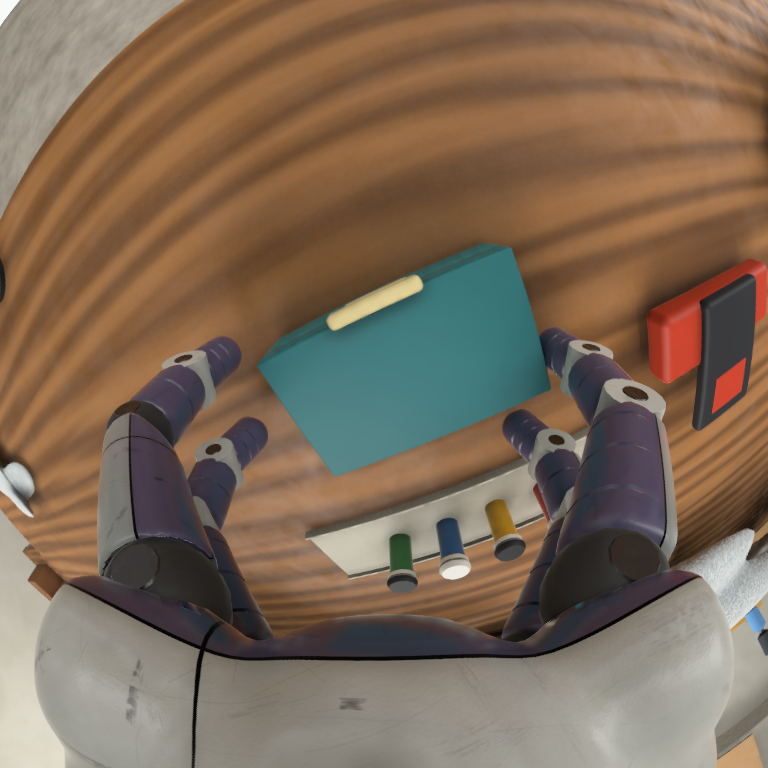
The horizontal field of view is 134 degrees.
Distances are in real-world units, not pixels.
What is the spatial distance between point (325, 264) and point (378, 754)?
21.2 cm

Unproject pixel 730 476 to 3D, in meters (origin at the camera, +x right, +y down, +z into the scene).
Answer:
(0.591, 0.158, 0.316)

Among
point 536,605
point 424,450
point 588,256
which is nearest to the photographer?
point 536,605

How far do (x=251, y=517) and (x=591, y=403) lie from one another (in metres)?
0.31

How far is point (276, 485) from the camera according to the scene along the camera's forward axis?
276mm

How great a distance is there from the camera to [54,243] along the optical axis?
0.545 feet

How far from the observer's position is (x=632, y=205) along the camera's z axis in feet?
0.55

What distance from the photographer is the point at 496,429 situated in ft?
0.82

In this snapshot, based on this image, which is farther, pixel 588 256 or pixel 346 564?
pixel 346 564

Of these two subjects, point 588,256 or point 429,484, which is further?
point 429,484

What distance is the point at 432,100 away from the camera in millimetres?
146

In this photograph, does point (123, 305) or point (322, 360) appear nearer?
point (322, 360)

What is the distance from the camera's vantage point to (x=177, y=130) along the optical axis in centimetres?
14.4

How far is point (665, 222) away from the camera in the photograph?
6.68 inches

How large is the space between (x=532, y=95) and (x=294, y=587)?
0.55 m

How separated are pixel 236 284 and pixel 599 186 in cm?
26.1

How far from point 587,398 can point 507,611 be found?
483 mm

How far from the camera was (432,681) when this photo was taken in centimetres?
2.5

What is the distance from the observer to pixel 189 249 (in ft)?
0.60

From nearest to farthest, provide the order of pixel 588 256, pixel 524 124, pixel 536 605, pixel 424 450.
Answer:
pixel 536 605, pixel 524 124, pixel 588 256, pixel 424 450

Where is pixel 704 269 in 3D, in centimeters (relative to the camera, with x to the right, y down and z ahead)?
(29.2, -10.4, 18.3)

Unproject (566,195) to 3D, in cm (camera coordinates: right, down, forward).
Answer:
(12.2, -12.6, 17.0)

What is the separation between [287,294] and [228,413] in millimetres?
110
